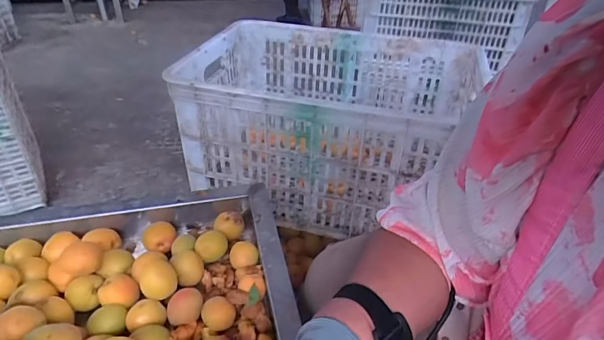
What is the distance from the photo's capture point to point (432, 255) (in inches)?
14.26

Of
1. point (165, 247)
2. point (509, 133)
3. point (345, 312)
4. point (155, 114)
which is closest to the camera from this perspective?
point (509, 133)

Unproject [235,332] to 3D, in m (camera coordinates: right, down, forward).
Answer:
(-0.074, 0.180, 0.453)

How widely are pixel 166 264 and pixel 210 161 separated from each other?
11.32 inches

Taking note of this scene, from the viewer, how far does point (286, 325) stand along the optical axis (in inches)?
16.23

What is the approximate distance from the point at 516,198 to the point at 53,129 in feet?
5.17

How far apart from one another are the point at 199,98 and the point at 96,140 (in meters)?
1.00

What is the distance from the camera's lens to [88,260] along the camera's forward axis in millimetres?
472

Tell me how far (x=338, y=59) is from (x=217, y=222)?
531 mm

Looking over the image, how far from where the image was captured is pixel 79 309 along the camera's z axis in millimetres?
467

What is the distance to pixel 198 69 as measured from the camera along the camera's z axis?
0.78 metres

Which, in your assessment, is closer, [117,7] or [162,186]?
[162,186]

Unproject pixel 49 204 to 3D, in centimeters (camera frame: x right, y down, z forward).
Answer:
(-74.5, 10.1, 120.9)

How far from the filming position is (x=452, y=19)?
1.01 metres

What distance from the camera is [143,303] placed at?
45.3 cm

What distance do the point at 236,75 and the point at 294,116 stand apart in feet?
1.18

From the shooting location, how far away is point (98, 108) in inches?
66.77

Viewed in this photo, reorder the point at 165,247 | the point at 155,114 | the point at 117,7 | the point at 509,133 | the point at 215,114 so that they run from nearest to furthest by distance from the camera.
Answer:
the point at 509,133, the point at 165,247, the point at 215,114, the point at 155,114, the point at 117,7

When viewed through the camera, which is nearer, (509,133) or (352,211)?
(509,133)

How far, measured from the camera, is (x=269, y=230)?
0.53 m

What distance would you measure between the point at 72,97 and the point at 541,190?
72.90 inches

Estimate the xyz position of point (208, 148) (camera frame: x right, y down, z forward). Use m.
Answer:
(-0.164, -0.037, 0.721)

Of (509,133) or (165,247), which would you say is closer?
(509,133)
